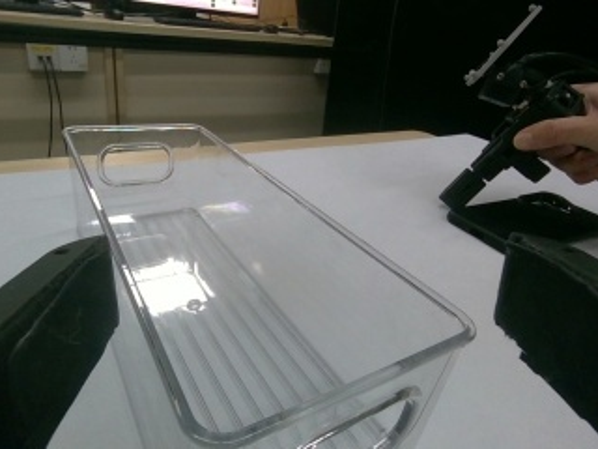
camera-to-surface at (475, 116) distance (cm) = 128
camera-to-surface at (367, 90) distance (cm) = 159
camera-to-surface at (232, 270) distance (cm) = 27
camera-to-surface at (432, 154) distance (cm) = 60
